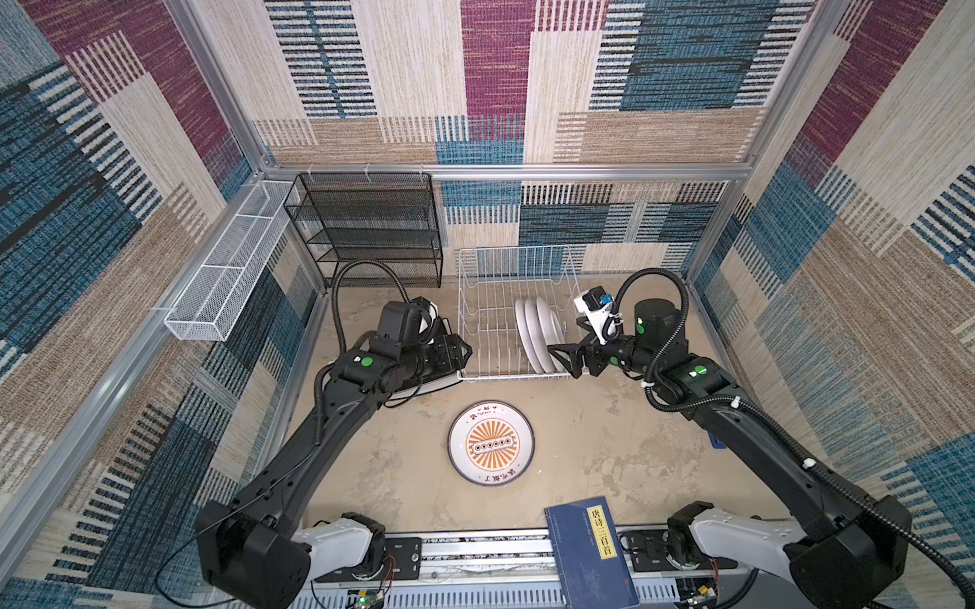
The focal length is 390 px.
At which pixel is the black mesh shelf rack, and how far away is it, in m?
(362, 230), 1.117 m
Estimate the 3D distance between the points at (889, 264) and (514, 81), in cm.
75.5
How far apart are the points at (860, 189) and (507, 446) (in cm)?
83.3
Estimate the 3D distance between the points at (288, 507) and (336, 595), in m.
0.445
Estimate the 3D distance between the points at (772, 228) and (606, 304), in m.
0.569
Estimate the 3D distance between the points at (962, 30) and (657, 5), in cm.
42.7
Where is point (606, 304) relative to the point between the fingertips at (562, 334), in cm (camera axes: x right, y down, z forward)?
5.0, -5.5, -11.5
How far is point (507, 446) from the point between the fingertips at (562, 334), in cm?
31.3
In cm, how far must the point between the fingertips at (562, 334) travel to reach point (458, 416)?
34.7
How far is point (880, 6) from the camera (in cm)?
64.5
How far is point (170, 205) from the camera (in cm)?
68.5
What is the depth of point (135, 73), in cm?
62.2
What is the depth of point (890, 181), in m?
0.631
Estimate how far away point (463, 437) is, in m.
0.895
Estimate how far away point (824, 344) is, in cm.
76.9
